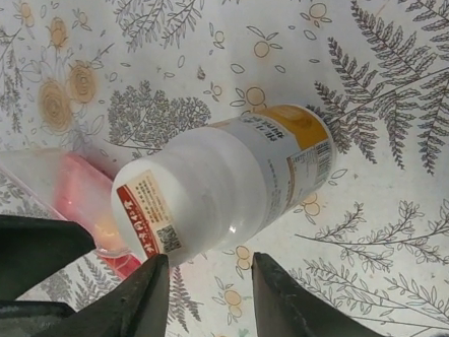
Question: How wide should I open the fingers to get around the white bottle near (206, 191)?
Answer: Around 4.5 cm across.

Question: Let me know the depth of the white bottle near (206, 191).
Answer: 14.3 cm or so.

